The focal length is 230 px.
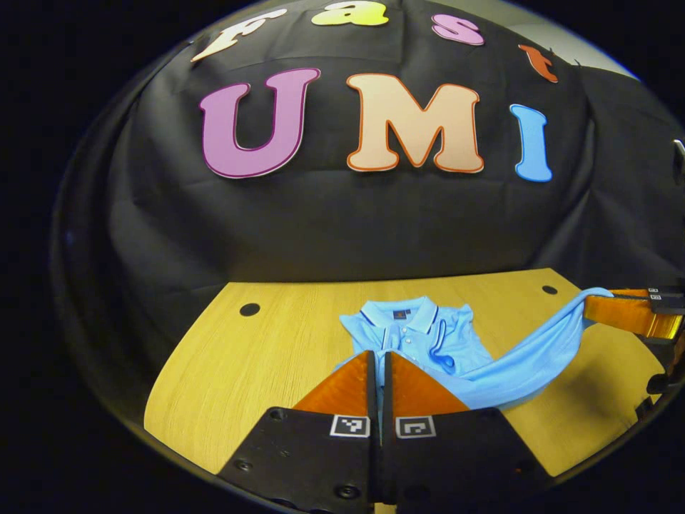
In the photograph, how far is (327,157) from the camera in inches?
17.48

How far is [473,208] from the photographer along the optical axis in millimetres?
479

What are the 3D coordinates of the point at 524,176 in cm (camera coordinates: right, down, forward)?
(46.7, -25.0, 42.4)

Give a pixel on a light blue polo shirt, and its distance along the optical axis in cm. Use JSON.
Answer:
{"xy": [427, 335], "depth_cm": 36.7}

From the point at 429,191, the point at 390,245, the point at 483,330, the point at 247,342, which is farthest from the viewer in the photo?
the point at 390,245

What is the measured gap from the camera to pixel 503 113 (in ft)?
1.169

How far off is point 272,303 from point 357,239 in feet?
0.894

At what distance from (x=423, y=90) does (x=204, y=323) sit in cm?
79.5

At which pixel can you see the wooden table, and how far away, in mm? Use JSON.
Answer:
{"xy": [256, 364], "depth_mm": 349}

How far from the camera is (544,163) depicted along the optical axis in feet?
1.290

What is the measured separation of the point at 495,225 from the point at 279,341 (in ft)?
1.979

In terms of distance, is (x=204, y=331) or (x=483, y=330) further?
(x=204, y=331)

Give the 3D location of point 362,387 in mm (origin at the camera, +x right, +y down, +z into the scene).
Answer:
(7, 72, 94)

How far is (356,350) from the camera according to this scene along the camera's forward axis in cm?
36.6

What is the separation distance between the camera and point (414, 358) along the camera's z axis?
323 mm

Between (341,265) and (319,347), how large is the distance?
251 millimetres

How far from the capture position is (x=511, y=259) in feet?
1.791

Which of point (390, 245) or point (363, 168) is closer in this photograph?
point (363, 168)

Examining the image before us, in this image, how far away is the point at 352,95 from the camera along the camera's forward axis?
1.231 ft
